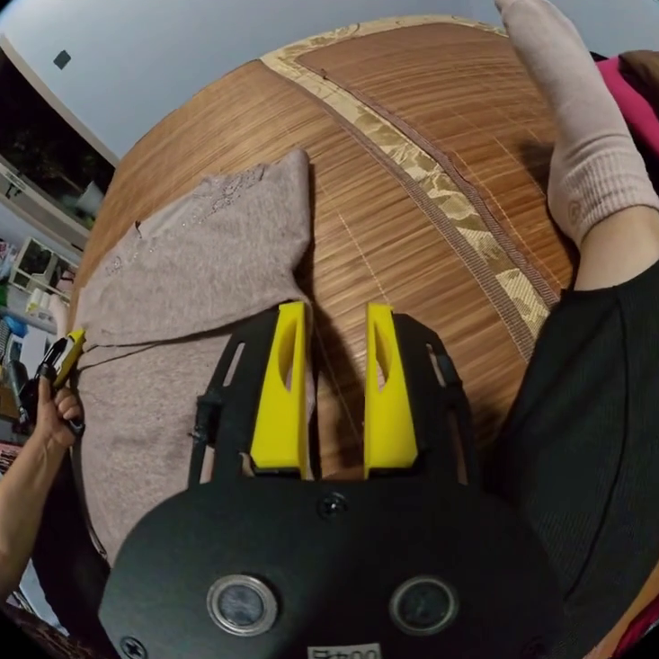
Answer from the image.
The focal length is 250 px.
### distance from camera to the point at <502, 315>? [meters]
0.174 m

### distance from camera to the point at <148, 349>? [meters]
0.299 m

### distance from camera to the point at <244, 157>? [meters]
0.364 m

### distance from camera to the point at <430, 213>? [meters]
0.220 m

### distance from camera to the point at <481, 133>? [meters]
0.228 m

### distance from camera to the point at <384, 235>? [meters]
0.230 m

